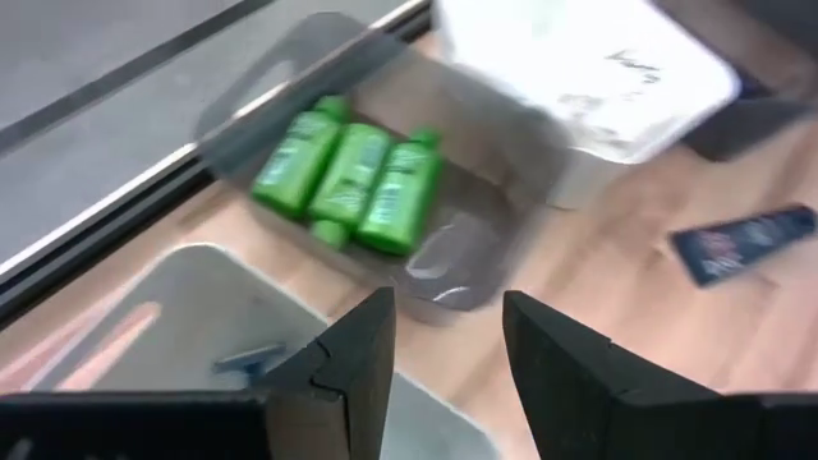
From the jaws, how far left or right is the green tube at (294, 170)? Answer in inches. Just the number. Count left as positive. 3.6
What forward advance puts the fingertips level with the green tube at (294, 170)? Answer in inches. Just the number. 7.2
